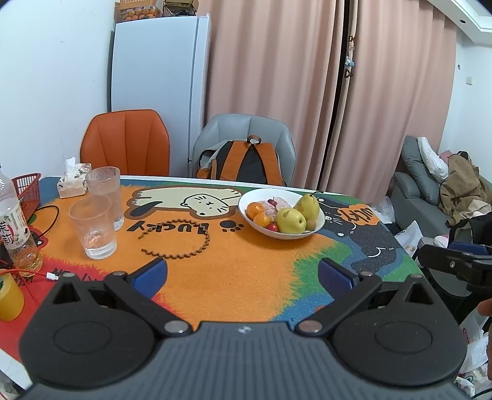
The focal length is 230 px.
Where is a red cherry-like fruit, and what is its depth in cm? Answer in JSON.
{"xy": [271, 227], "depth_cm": 47.1}
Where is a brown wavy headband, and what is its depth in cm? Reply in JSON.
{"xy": [184, 243], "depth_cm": 44.7}
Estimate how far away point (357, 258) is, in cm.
45.7
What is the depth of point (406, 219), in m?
1.67
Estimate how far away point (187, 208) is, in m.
0.56
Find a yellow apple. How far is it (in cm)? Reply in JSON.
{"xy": [290, 221], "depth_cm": 45.4}
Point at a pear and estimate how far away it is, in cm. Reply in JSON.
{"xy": [307, 205], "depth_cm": 49.0}
